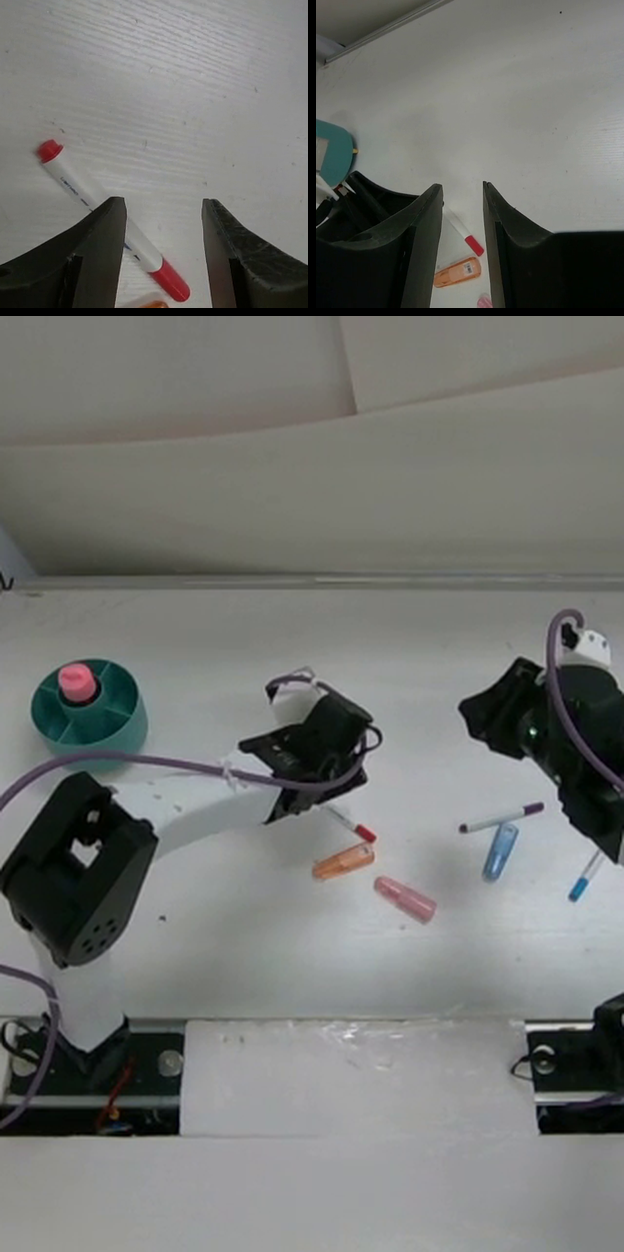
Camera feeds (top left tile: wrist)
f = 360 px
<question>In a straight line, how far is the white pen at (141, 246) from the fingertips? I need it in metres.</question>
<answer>0.063</answer>
